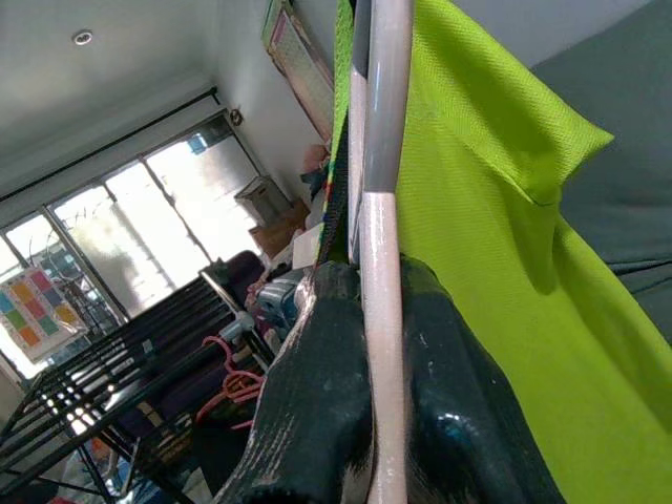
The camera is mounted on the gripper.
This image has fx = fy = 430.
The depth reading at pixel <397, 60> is 3 inches.
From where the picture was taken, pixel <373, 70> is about 3 inches away.
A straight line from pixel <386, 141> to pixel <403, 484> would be 2 inches long.
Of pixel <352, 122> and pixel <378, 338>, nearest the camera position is pixel <378, 338>.
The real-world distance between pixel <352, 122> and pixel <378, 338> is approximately 2 inches.
